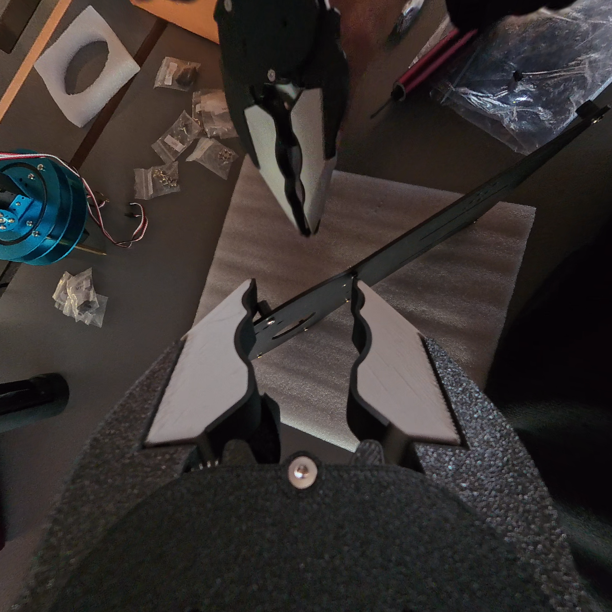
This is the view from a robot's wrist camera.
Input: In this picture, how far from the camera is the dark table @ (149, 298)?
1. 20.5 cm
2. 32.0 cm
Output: 2
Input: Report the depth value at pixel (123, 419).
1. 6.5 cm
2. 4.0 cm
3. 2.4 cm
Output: 1
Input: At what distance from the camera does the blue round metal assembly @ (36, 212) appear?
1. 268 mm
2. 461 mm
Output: 1
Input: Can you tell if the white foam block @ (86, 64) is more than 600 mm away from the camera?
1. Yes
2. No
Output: 2
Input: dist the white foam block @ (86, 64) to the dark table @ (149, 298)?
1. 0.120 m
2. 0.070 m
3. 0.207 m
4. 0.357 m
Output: 4
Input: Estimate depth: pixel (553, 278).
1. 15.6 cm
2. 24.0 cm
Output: 2
